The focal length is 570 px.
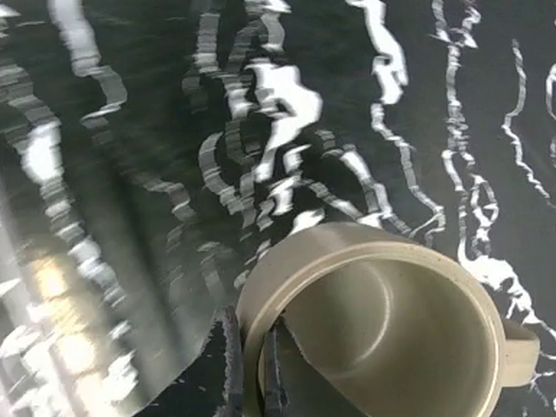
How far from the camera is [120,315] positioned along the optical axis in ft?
0.960

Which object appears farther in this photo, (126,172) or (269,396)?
(126,172)

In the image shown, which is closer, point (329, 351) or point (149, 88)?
point (329, 351)

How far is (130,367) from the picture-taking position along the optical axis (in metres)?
0.296

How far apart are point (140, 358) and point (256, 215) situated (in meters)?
0.099

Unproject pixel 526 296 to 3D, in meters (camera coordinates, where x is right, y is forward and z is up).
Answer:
(0.135, 0.307, -0.048)

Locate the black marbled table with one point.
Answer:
(488, 78)

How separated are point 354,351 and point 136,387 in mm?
162

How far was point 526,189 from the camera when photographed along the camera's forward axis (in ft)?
0.984

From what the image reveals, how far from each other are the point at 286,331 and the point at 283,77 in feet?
0.601

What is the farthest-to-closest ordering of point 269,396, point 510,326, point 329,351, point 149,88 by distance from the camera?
point 149,88, point 329,351, point 510,326, point 269,396

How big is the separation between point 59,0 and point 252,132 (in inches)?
4.33

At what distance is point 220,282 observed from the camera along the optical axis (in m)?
0.294

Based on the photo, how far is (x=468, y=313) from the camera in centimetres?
14.6

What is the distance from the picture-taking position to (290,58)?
28.4 cm

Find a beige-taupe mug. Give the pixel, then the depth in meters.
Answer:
(387, 336), 0.181 meters

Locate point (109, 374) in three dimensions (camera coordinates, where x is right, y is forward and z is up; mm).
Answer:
(-91, 296, -90)

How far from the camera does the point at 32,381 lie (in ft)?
0.962

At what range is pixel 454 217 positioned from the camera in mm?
299
